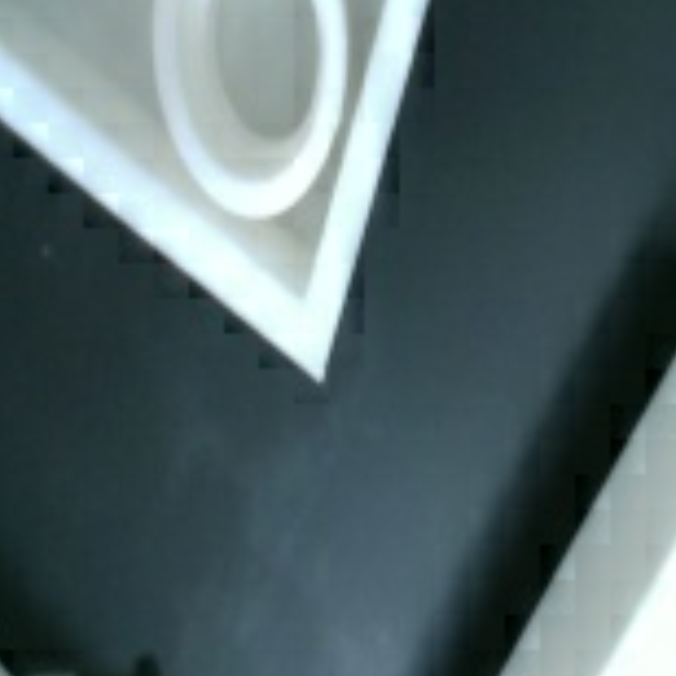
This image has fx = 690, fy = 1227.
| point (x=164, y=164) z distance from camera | 0.132 m |
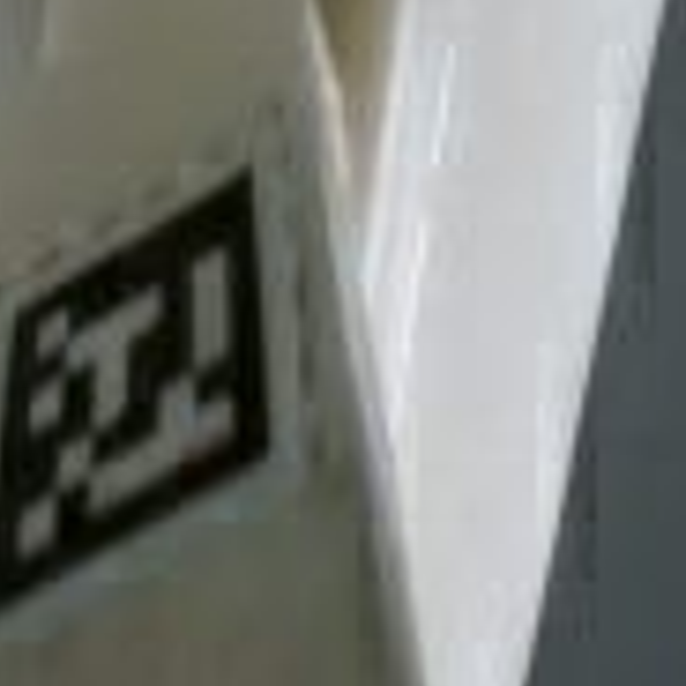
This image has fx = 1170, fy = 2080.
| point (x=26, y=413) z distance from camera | 0.085 m |
